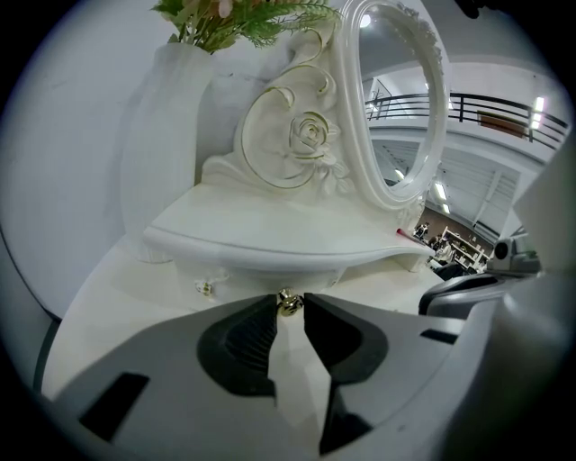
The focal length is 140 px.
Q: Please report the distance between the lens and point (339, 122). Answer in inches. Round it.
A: From the lens, point (339, 122) is about 7 in away.
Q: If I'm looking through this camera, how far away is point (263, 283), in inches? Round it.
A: Seen from the camera, point (263, 283) lies at a depth of 4 in.
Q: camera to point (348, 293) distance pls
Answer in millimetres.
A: The range from the camera to point (348, 293) is 200 mm.
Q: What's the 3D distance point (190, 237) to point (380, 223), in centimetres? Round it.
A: Straight-line distance, point (190, 237) to point (380, 223): 40 cm.
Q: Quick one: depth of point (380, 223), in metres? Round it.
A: Measured from the camera, point (380, 223) is 0.32 m away.
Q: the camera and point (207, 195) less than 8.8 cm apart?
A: Nope.
